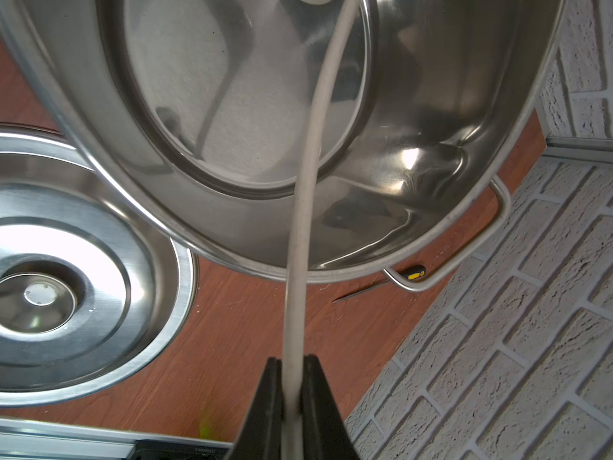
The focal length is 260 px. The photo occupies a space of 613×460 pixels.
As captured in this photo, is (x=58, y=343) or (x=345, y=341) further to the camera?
(x=345, y=341)

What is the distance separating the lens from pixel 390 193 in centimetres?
21.9

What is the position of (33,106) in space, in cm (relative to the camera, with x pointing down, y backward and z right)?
(-8.8, -18.6, -20.8)

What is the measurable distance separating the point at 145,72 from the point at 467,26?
253mm

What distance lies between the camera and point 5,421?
0.253m

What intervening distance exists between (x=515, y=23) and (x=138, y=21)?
10.54 inches

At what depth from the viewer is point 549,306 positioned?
42.8 cm

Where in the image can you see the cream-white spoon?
(308,190)

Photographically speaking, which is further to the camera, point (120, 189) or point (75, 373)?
point (75, 373)

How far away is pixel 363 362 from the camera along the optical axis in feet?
1.577

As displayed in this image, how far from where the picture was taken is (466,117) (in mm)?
195

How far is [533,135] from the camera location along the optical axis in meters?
0.460

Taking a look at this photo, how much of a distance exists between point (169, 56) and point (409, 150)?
0.712 feet

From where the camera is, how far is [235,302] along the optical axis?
0.324 m

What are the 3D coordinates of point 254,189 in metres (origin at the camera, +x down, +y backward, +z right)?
(-0.042, -0.278, -0.057)

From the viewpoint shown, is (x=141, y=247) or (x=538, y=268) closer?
(x=141, y=247)

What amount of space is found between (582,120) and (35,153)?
0.729 m

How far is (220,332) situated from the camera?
1.079ft

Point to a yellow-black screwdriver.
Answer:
(413, 272)
